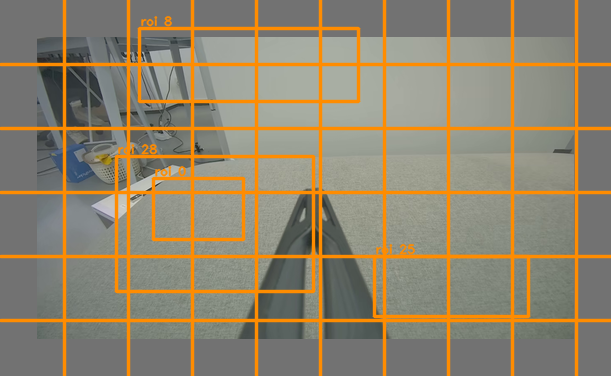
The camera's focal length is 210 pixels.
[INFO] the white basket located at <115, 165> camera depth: 41.7 inches
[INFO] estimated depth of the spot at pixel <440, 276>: 7.9 inches
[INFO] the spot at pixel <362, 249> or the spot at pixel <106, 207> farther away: the spot at pixel <106, 207>
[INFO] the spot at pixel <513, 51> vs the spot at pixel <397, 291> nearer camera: the spot at pixel <397, 291>
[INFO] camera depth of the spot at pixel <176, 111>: 96.1 inches
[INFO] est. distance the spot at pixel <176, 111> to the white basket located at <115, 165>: 65.7 inches
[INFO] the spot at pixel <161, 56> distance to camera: 89.4 inches
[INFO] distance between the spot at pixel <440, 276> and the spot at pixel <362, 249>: 3.1 inches
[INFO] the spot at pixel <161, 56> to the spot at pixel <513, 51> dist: 118.7 inches
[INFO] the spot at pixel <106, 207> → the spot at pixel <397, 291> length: 34.3 inches
